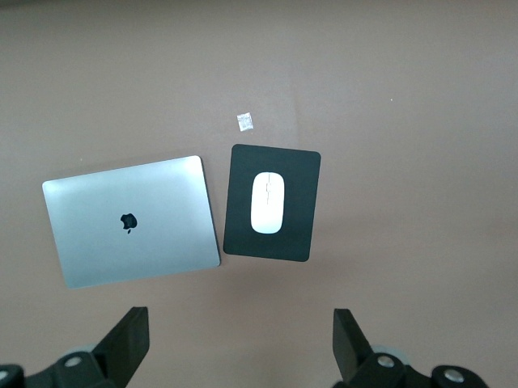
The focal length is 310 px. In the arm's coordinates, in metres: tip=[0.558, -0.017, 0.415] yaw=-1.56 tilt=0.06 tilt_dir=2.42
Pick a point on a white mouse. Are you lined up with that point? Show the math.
White mouse: at (267, 212)
Spot straight below the gripper: (265, 201)
Error right in the picture ~ 0.005 m
Error up in the picture ~ -0.020 m
Picture right, in the arm's axes = (cos(yaw), sin(yaw)) = (cos(-1.56), sin(-1.56)) = (0.011, -1.000)
Picture up, in the arm's axes = (-sin(yaw), cos(yaw)) = (1.000, 0.011)
Move = error right * picture right + error up * picture up = 0.005 * (0.011, -1.000) + (-0.020) * (1.000, 0.011) = (-0.020, -0.005) m
Goal = tip + move = (0.558, -0.017) + (-0.020, -0.005) = (0.538, -0.022) m
Distance to move = sqrt((-0.020)**2 + (-0.005)**2) = 0.021 m
Lined up (within 0.02 m)? 0.021 >= 0.02, so no
